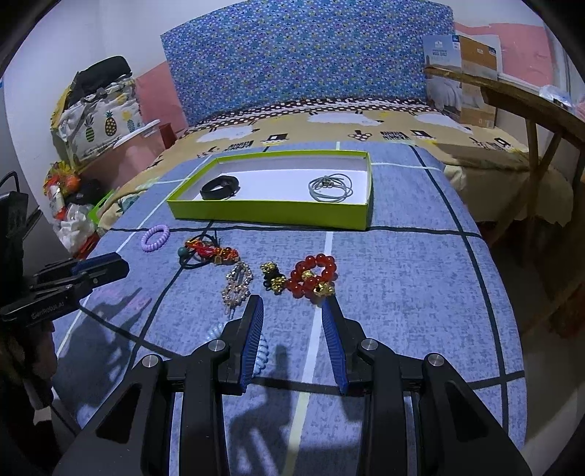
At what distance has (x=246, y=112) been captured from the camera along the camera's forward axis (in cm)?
123.3

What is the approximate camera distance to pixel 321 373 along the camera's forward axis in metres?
0.14

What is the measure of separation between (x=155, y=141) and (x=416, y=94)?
1.64m

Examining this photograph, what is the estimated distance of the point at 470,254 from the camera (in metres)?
0.18

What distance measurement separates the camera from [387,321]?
155mm

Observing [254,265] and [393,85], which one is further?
[393,85]

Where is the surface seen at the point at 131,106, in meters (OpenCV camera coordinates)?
(-0.861, -0.750, 0.805)

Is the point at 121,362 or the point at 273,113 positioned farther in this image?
the point at 273,113

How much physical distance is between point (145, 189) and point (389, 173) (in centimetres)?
72.0

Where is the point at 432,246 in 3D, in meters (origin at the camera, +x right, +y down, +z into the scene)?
(0.145, 0.001, 0.198)

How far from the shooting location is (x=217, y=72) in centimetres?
109.5

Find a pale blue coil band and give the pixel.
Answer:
(261, 357)

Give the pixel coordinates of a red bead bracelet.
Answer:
(313,276)

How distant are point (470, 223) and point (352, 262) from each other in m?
0.17

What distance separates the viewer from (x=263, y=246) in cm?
23.8

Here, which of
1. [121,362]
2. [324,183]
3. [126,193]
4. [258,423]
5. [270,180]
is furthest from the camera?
[126,193]

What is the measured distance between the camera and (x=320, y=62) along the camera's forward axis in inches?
40.27

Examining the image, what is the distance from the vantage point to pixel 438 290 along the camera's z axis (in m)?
0.16

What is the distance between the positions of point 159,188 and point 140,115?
3.161ft
